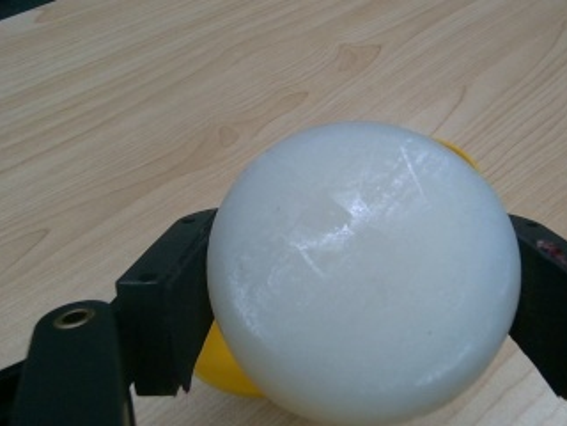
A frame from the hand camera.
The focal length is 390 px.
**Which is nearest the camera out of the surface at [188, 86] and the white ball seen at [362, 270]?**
the white ball seen at [362, 270]

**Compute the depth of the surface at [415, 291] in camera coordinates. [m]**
0.068 meters

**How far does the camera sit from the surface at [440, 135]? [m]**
0.222 meters

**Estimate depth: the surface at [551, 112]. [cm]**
22.8 centimeters

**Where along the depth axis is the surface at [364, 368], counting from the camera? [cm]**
6.5 centimeters

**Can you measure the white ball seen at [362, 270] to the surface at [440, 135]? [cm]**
18.1 centimeters

